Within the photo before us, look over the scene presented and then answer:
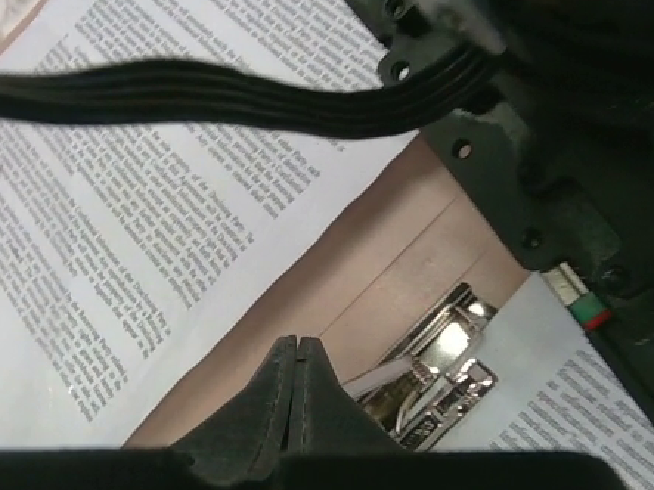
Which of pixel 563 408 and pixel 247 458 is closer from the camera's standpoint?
pixel 247 458

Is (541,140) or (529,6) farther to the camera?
(541,140)

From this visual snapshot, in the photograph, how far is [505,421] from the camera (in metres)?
0.177

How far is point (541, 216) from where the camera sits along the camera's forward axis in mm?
96

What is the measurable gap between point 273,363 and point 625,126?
8.0 cm

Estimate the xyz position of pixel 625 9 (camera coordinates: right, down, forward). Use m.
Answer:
(0.028, -0.022, 0.056)

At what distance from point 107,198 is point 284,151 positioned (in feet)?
0.270

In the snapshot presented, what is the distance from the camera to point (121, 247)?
0.240 meters

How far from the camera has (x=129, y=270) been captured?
235 millimetres

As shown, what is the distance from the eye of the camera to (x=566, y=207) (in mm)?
94

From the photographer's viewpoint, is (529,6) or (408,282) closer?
(529,6)

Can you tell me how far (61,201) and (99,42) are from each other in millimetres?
81

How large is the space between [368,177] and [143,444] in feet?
0.425

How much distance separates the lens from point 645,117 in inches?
3.11

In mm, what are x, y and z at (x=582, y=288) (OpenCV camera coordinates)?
(43, 7, 96)

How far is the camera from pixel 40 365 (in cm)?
23.5

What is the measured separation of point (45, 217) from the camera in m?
0.259

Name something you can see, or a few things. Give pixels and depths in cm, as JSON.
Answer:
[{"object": "clip", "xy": [445, 369], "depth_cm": 18.7}]
